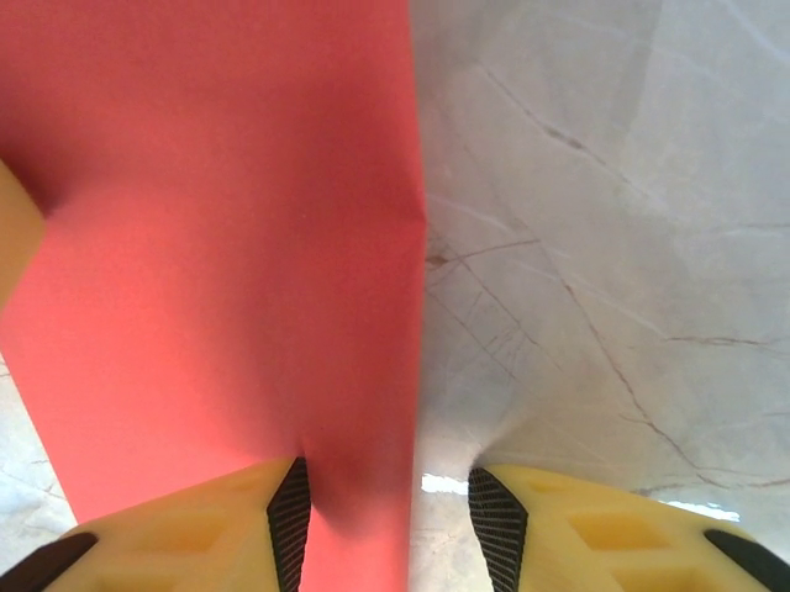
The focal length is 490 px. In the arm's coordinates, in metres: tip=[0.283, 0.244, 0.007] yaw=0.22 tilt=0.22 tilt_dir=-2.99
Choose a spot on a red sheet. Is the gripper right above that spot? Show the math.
Red sheet: at (212, 315)
Where the gripper would land: (396, 480)
Offset right in the picture ≈ -0.031 m
Offset up in the picture ≈ 0.034 m
Picture right, in the arm's axes = (cos(yaw), sin(yaw)) = (cos(0.22), sin(0.22)) = (0.976, 0.218)
Picture up, in the arm's axes = (-sin(yaw), cos(yaw)) = (-0.218, 0.976)
Move = offset right × picture right + offset up × picture up = -0.031 × (0.976, 0.218) + 0.034 × (-0.218, 0.976) = (-0.038, 0.026) m
Goal = tip + move = (0.283, 0.244) + (-0.038, 0.026) = (0.245, 0.270) m
Distance to move = √((-0.038)² + 0.026²) = 0.046 m
Lined up (within 0.02 m)? 0.046 ≥ 0.02, so no
